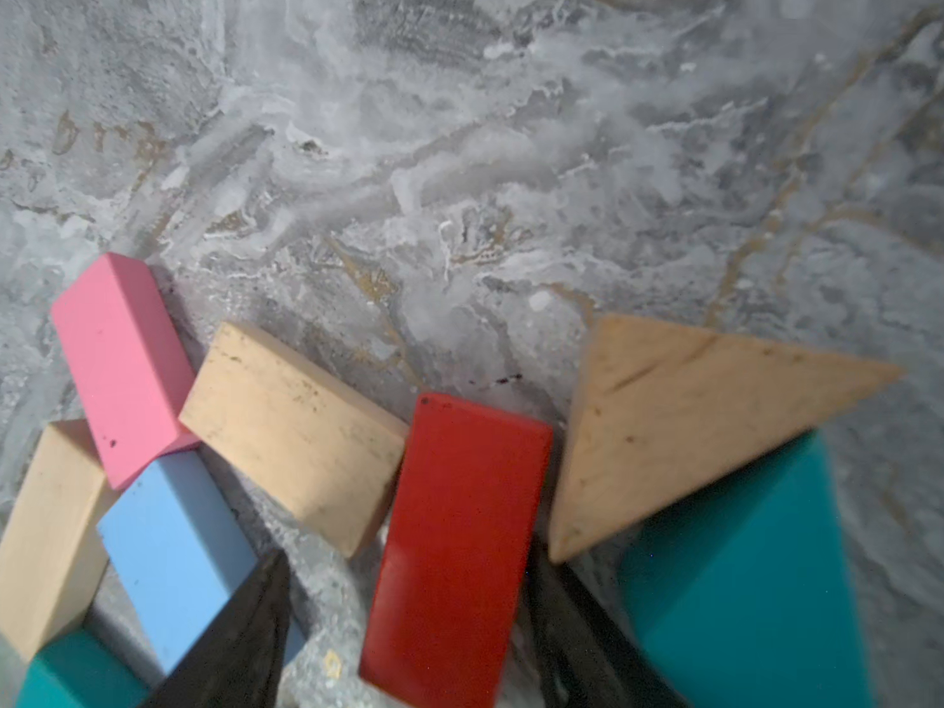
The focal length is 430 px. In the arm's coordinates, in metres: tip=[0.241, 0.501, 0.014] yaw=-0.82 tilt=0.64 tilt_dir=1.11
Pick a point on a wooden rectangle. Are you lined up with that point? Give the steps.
Wooden rectangle: at (293, 432)
Going straight down, the gripper lands at: (414, 573)
Gap right in the picture ≈ -0.025 m
Gap up in the picture ≈ 0.029 m
Picture right, in the arm's axes = (cos(yaw), sin(yaw)) = (cos(-0.82), sin(-0.82)) = (0.682, -0.731)
Picture up, in the arm's axes = (-sin(yaw), cos(yaw)) = (0.731, 0.682)
Move = gap right * picture right + gap up * picture up = -0.025 * (0.682, -0.731) + 0.029 * (0.731, 0.682) = (0.004, 0.038) m
Target = tip + move = (0.241, 0.501) + (0.004, 0.038) = (0.245, 0.539) m
Length of the move = sqrt(0.004^2 + 0.038^2) = 0.038 m
Lined up (within 0.02 m)? 0.038 >= 0.02, so no
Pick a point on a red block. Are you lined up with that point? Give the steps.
Red block: at (455, 552)
Going straight down, the gripper lands at: (414, 573)
Gap right in the picture ≈ 0.012 m
Gap up in the picture ≈ 0.011 m
Picture right, in the arm's axes = (cos(yaw), sin(yaw)) = (cos(-0.82), sin(-0.82)) = (0.682, -0.731)
Picture up, in the arm's axes = (-sin(yaw), cos(yaw)) = (0.731, 0.682)
Move = gap right * picture right + gap up * picture up = 0.012 * (0.682, -0.731) + 0.011 * (0.731, 0.682) = (0.016, -0.001) m
Target = tip + move = (0.241, 0.501) + (0.016, -0.001) = (0.257, 0.500) m
Length of the move = sqrt(0.016^2 + (-0.001)^2) = 0.016 m
Lined up (within 0.02 m)? 0.016 < 0.02, so yes
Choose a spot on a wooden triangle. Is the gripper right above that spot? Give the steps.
Wooden triangle: at (679, 412)
Going straight down, the gripper lands at: (414, 573)
Gap right in the picture ≈ 0.048 m
Gap up in the picture ≈ 0.035 m
Picture right, in the arm's axes = (cos(yaw), sin(yaw)) = (cos(-0.82), sin(-0.82)) = (0.682, -0.731)
Picture up, in the arm's axes = (-sin(yaw), cos(yaw)) = (0.731, 0.682)
Move = gap right * picture right + gap up * picture up = 0.048 * (0.682, -0.731) + 0.035 * (0.731, 0.682) = (0.058, -0.011) m
Target = tip + move = (0.241, 0.501) + (0.058, -0.011) = (0.299, 0.490) m
Length of the move = sqrt(0.058^2 + (-0.011)^2) = 0.059 m
Lined up (within 0.02 m)? 0.059 >= 0.02, so no
